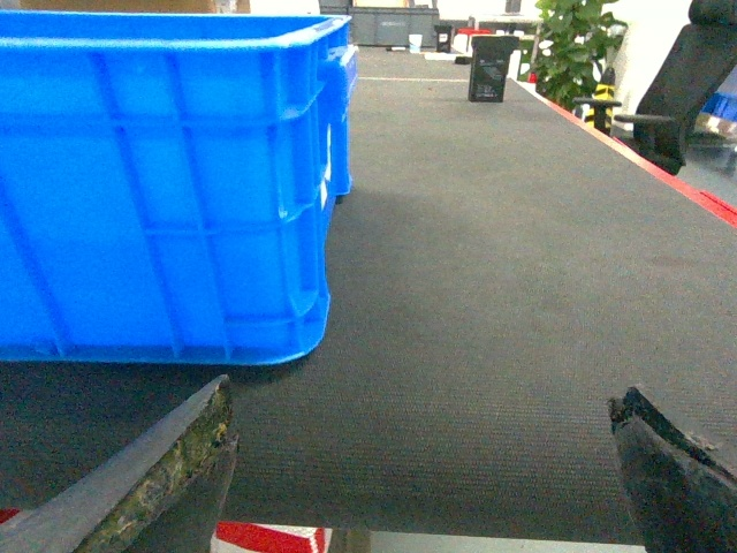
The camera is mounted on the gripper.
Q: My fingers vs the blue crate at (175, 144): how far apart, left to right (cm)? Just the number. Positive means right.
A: -9.8
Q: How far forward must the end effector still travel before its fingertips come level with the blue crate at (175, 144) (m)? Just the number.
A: 0.126
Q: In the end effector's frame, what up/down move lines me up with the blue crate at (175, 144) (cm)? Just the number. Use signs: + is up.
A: 2.3
